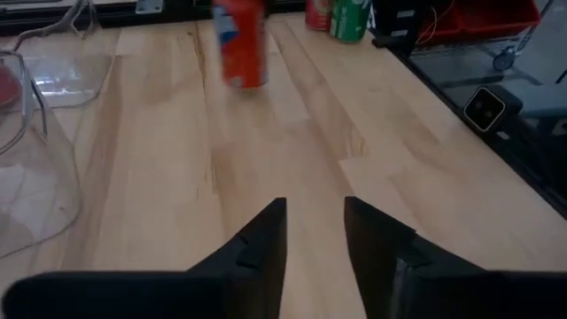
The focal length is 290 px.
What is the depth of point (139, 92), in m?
0.419
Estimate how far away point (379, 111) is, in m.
0.400
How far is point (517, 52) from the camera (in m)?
2.002
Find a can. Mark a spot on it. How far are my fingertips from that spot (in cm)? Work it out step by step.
Where the fingertips would meet: at (312, 212), depth ≈ 11.0 cm
Can: at (239, 18), depth ≈ 34.0 cm
Forward = object depth − fingertip depth = 34.0 − 11.0 = 23.0 cm
Right of the fingertips ≈ -6.5 cm
Down from the fingertips ≈ -19.1 cm
Total distance = √(forward² + right² + down²) = √(23.0² + (-6.5)² + (-19.1)²) = 30.6 cm
